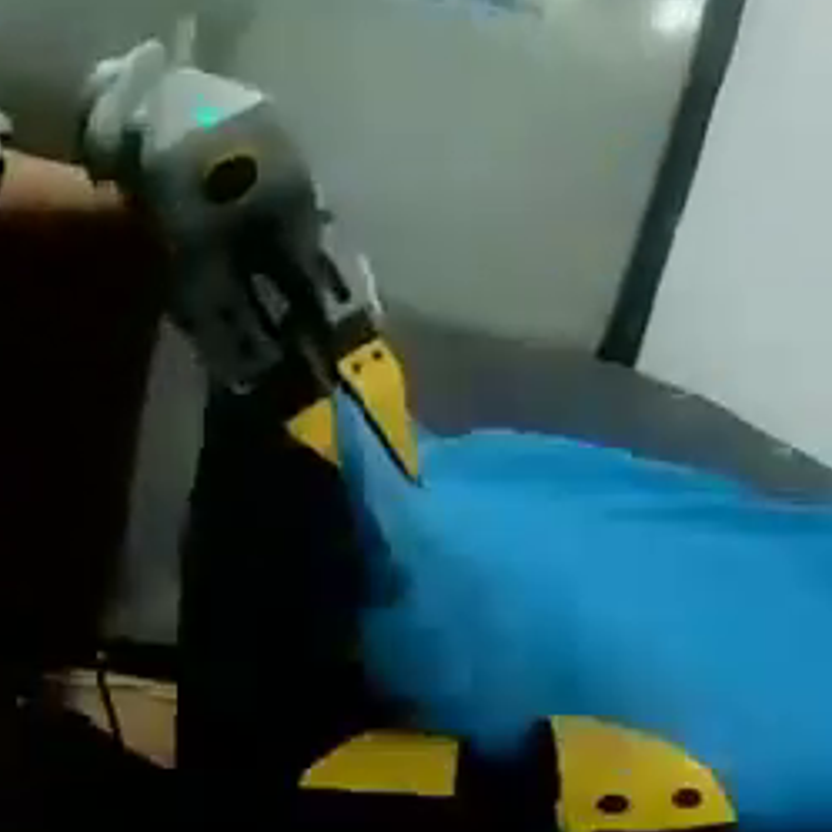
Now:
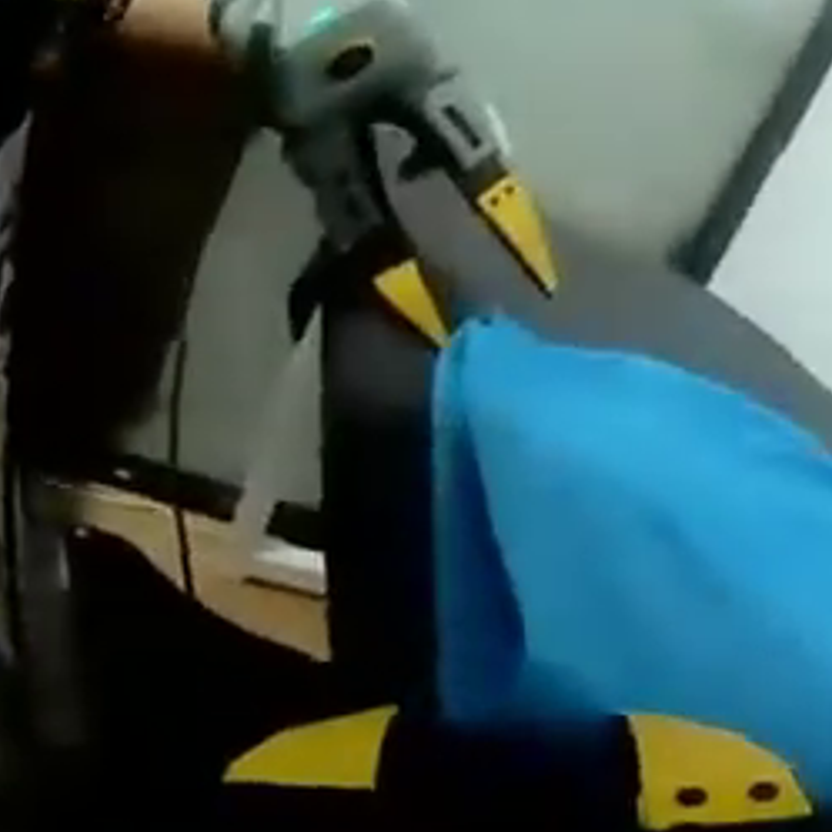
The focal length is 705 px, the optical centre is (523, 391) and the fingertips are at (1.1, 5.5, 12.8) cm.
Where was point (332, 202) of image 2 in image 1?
[221, 341]
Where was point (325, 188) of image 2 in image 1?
[212, 326]
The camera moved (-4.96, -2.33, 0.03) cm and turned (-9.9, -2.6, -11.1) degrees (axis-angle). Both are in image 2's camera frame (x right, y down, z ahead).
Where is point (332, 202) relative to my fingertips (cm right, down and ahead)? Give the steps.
Match in image 1: (221, 341)
Lens distortion: too large to triangulate
Depth by eye ≈ 31.0 cm
Right of the camera ≈ -8.8 cm
Down from the camera ≈ -8.8 cm
From the fingertips = (right, down, depth) - fingertips = (-8.8, -8.8, 31.0) - (1.1, 5.5, 12.8) = (-9.9, -14.3, 18.2) cm
Between the fingers? no
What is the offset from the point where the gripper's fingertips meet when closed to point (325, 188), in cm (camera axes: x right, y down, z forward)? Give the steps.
Match in image 1: (212, 326)
Lens distortion: too large to triangulate
Depth by eye ≈ 31.0 cm
Right of the camera ≈ -9.2 cm
Down from the camera ≈ -9.5 cm
From the fingertips = (right, down, depth) - fingertips = (-9.2, -9.5, 31.0) - (1.1, 5.5, 12.8) = (-10.3, -15.0, 18.2) cm
Between the fingers? no
